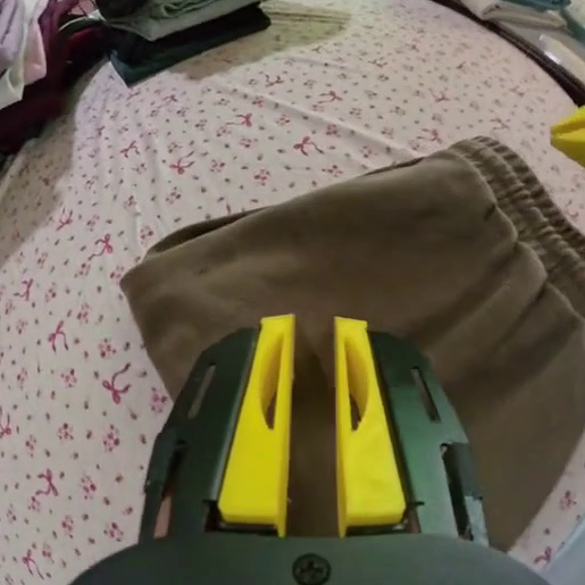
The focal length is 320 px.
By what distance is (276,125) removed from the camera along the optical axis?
32.7 cm

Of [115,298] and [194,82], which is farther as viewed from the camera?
[194,82]

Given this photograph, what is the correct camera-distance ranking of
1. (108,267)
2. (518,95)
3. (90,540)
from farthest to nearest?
(518,95), (108,267), (90,540)

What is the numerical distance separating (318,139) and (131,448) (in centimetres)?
33.1

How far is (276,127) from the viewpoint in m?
0.33

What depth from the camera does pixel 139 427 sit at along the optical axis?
0.21 meters

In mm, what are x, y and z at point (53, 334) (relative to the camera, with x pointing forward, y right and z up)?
(253, -227, -34)

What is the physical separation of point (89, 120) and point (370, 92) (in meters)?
0.39

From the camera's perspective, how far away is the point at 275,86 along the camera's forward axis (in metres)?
0.36

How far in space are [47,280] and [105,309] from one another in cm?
9.7

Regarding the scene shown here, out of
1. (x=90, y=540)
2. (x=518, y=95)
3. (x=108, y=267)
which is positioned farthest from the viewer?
(x=518, y=95)

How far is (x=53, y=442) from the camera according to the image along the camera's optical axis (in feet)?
0.70

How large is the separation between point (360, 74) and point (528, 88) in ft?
0.91

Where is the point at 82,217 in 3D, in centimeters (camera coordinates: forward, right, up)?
(30.4, -22.9, 8.6)

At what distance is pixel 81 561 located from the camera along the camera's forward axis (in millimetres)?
171

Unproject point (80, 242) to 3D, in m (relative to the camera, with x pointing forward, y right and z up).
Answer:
(0.291, -0.220, 0.056)

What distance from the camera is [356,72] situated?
0.37 m

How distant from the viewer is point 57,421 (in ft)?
0.72

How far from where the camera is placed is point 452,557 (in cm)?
4.0

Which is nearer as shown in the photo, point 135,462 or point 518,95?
point 135,462

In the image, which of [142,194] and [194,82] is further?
[194,82]

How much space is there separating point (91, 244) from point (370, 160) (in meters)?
0.29

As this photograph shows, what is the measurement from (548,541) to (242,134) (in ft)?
1.57
